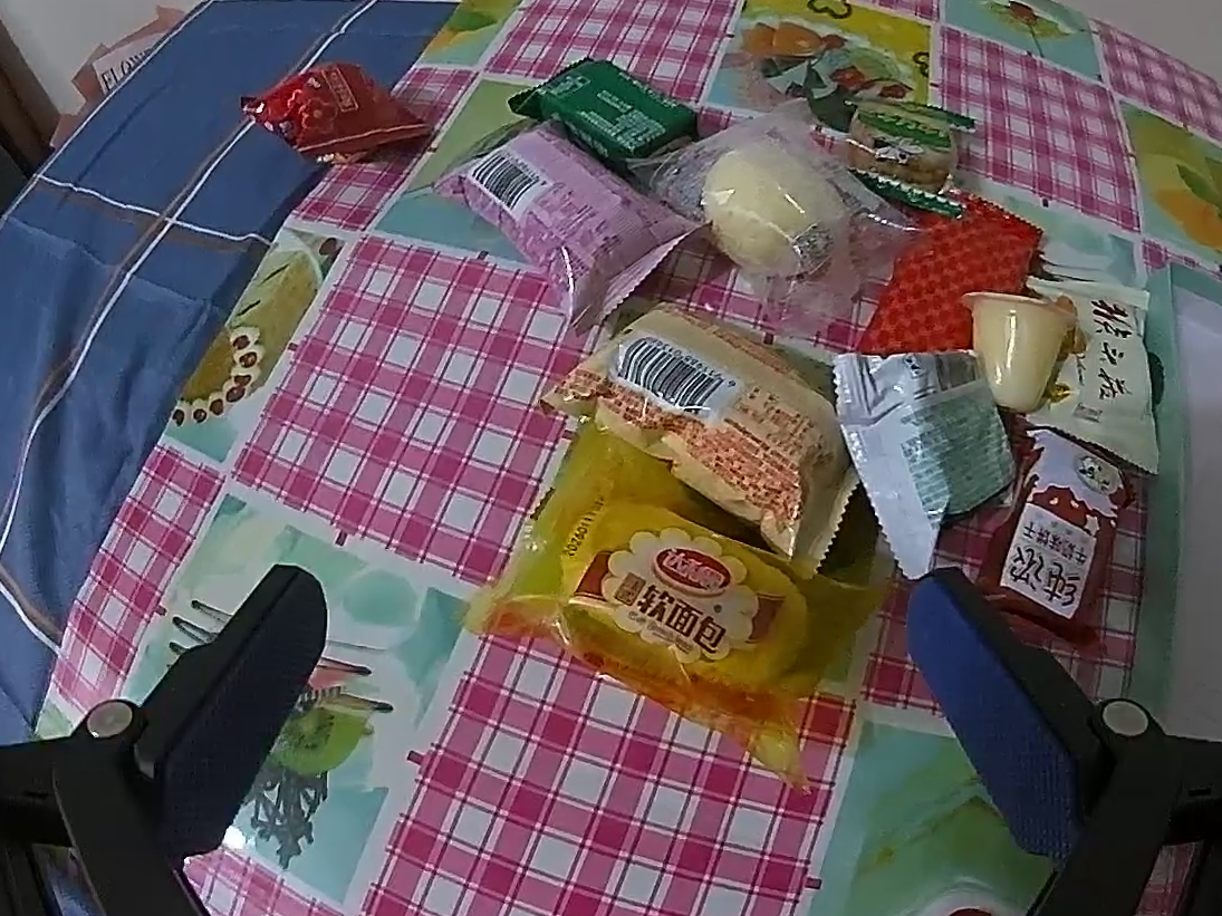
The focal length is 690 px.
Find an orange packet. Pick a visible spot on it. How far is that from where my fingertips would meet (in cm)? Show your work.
Where the fingertips would meet: pixel (612, 554), depth ≈ 13.1 cm
Orange packet: pixel (708, 425), depth ≈ 20.2 cm
Ahead = object depth − fingertip depth = 20.2 − 13.1 = 7.1 cm
Right of the fingertips ≈ 2.8 cm
Down from the fingertips ≈ -2.0 cm
Distance = √(ahead² + right² + down²) = √(7.1² + 2.8² + (-2.0)²) = 7.9 cm
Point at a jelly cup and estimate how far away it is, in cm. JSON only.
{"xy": [1014, 341], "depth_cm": 21.5}
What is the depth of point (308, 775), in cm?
18.3
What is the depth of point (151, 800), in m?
0.05
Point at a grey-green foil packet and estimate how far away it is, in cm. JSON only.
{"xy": [925, 447], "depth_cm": 18.5}
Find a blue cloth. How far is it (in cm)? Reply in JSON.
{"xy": [94, 280], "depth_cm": 30.4}
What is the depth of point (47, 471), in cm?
24.7
